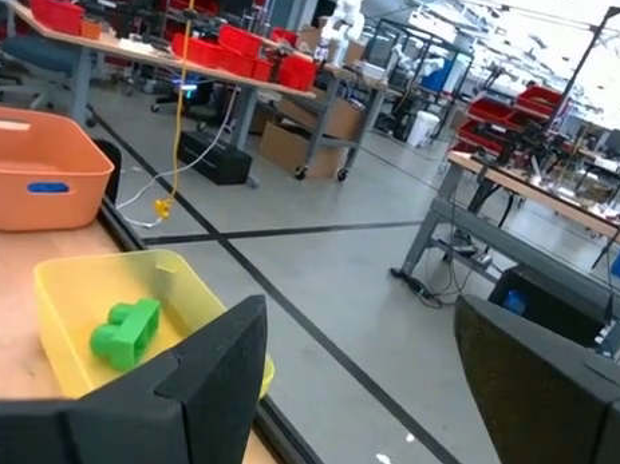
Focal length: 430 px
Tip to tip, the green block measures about 0.059 metres.
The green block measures 0.040 metres across.
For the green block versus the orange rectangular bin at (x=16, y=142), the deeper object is the orange rectangular bin.
